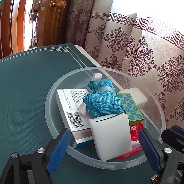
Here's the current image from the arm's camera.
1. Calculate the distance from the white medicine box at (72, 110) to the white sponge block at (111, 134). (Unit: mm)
~72 mm
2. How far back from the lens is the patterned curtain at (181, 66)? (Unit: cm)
~24.3 cm
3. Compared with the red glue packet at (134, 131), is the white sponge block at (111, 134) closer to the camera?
yes
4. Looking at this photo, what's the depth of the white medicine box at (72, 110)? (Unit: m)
~0.155 m
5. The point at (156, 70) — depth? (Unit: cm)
~28.5 cm
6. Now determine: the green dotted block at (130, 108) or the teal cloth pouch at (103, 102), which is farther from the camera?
the green dotted block
